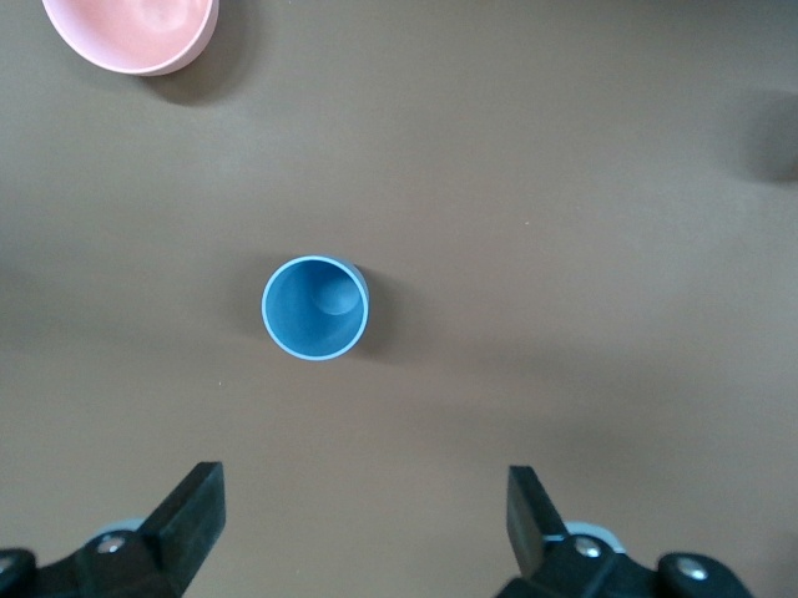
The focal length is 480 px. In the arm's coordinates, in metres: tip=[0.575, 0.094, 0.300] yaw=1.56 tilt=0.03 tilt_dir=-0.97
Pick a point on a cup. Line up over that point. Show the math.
Cup: at (314, 308)
Going straight down, the gripper lands at: (394, 321)
Gap right in the image: about -0.075 m
Gap up in the image: about 0.014 m
Image right, in the arm's axes = (cos(yaw), sin(yaw)) = (cos(1.56), sin(1.56)) = (0.011, 1.000)
Image up, in the arm's axes = (-sin(yaw), cos(yaw)) = (-1.000, 0.011)
Move = gap right * image right + gap up * image up = -0.075 * (0.011, 1.000) + 0.014 * (-1.000, 0.011) = (-0.015, -0.075) m
New position = tip + move = (0.575, 0.094) + (-0.015, -0.075) = (0.560, 0.019) m
Distance to move = sqrt((-0.015)^2 + (-0.075)^2) = 0.076 m
Lined up already (within 0.02 m)? 0.076 >= 0.02, so no
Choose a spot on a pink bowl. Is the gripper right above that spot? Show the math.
Pink bowl: at (145, 37)
Going straight down, the gripper lands at: (394, 321)
Gap right in the image: about -0.213 m
Gap up in the image: about 0.256 m
Image right, in the arm's axes = (cos(yaw), sin(yaw)) = (cos(1.56), sin(1.56)) = (0.011, 1.000)
Image up, in the arm's axes = (-sin(yaw), cos(yaw)) = (-1.000, 0.011)
Move = gap right * image right + gap up * image up = -0.213 * (0.011, 1.000) + 0.256 * (-1.000, 0.011) = (-0.258, -0.210) m
New position = tip + move = (0.575, 0.094) + (-0.258, -0.210) = (0.317, -0.116) m
Distance to move = sqrt((-0.258)^2 + (-0.210)^2) = 0.333 m
Lined up (within 0.02 m)? 0.333 >= 0.02, so no
